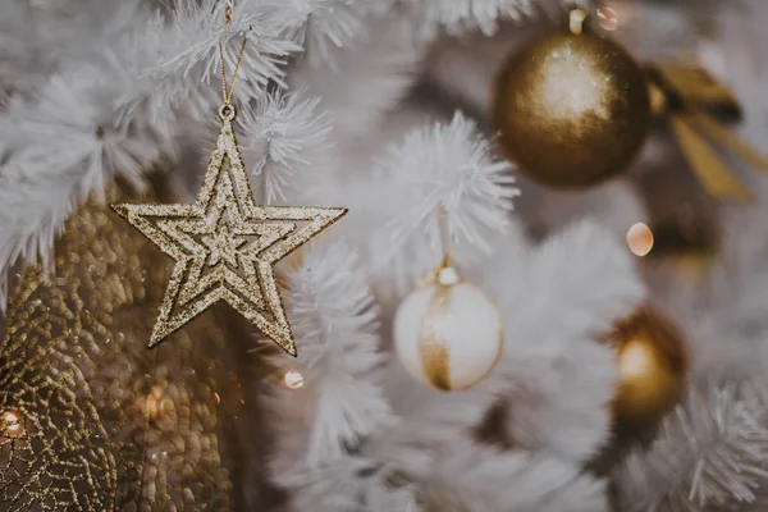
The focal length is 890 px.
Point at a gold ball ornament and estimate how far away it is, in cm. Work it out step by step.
Pixel: (571, 109)
Endpoints: (572, 14), (581, 187)
Apparent span = sqrt((581 - 572)**2 + (187 - 14)**2) = 173 px
Physical span ~ 9.0 cm
Distance from the camera = focal length * physical span / apparent span = 890 * 9.0 / 173 = 46.3 cm
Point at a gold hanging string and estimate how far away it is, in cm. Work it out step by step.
Pixel: (236, 67)
Endpoints: (228, 105), (231, 7)
Apparent span = sqrt((231 - 228)**2 + (105 - 7)**2) = 98 px
Physical span ~ 5.3 cm
Distance from the camera = focal length * physical span / apparent span = 890 * 5.3 / 98 = 48.1 cm
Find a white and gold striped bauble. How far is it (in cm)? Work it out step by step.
Pixel: (448, 333)
Endpoints: (439, 269), (457, 389)
Apparent span = sqrt((457 - 439)**2 + (389 - 269)**2) = 121 px
Physical span ~ 6.3 cm
Distance from the camera = focal length * physical span / apparent span = 890 * 6.3 / 121 = 46.3 cm
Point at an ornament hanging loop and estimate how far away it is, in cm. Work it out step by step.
Pixel: (447, 261)
Endpoints: (443, 210), (448, 286)
Apparent span = sqrt((448 - 443)**2 + (286 - 210)**2) = 76 px
Physical span ~ 4.0 cm
Distance from the camera = focal length * physical span / apparent span = 890 * 4.0 / 76 = 46.8 cm
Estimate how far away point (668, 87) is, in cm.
56.6
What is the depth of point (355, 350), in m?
0.466
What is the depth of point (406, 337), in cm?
47.3
